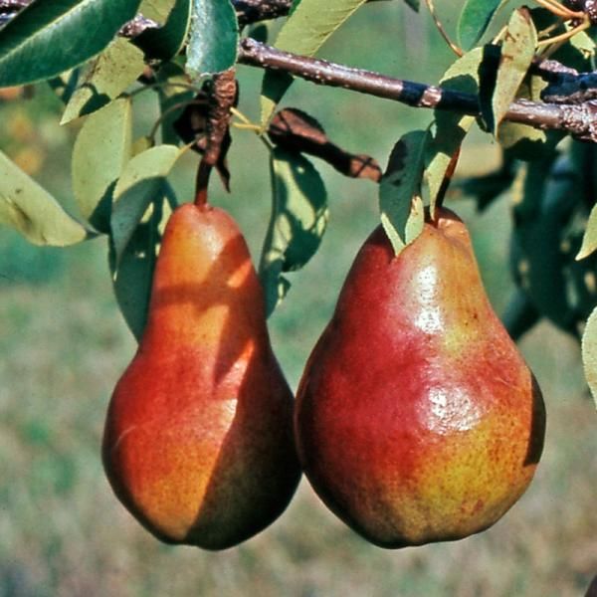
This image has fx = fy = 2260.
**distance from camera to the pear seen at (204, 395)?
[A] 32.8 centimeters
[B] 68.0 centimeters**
B

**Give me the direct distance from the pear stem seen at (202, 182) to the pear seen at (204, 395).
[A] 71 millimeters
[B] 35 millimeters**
A

